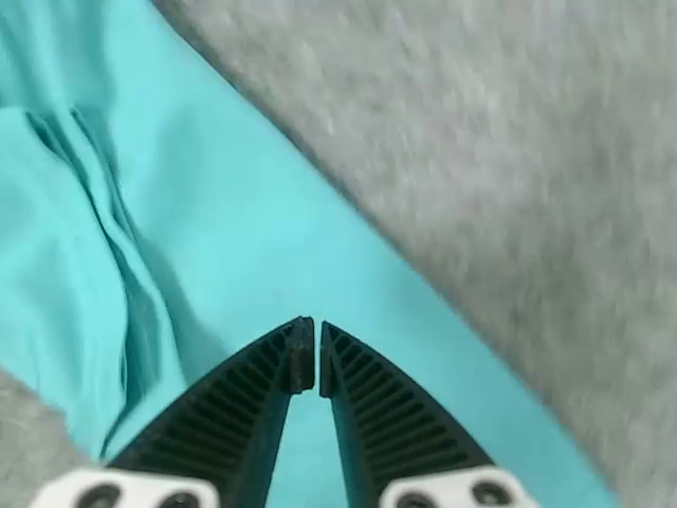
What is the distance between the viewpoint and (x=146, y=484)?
7.3 centimetres

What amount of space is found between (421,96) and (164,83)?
9.5 cm

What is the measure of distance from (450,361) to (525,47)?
13.2cm

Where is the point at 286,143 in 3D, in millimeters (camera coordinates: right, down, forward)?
(-24, -42, 182)

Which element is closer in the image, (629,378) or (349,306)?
(349,306)

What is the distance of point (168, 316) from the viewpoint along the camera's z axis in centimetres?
18.9

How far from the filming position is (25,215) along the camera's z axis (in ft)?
0.58

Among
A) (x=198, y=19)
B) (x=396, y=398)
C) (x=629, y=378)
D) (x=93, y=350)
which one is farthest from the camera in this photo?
(x=629, y=378)

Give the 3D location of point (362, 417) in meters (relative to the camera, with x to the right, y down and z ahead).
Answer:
(0.003, 0.032, 0.095)

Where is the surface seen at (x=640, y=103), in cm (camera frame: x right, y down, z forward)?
(11.9, -6.2, 19.6)

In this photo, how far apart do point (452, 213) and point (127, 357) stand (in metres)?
0.14

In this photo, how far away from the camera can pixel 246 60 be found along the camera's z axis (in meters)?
0.17

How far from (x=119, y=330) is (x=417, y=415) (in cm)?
14.1

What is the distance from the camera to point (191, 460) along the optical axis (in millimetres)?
81

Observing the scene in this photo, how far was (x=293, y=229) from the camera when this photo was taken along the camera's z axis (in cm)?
18.9

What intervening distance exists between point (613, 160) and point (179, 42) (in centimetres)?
17.6

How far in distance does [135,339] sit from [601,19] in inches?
8.75

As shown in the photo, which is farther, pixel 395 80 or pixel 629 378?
pixel 629 378

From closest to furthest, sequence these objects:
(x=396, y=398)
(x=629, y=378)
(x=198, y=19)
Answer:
(x=396, y=398) → (x=198, y=19) → (x=629, y=378)

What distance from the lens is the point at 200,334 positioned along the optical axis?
7.61 inches

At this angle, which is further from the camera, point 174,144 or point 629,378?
point 629,378

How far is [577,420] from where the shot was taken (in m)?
0.22

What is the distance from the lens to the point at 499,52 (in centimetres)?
18.5
